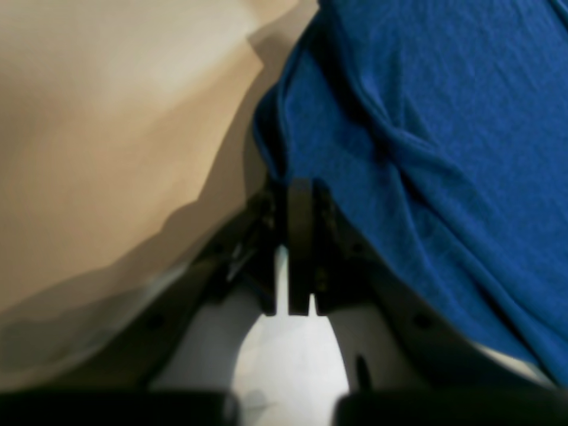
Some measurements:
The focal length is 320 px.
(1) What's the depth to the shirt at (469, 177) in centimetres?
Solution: 17.3
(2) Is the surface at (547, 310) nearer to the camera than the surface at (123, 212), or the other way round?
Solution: surface at (123, 212)
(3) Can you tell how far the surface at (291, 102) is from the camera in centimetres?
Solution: 13.1
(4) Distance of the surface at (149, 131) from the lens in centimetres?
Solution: 11.1
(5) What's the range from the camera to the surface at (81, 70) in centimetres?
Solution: 10.2
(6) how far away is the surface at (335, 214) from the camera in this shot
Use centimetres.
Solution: 9.7
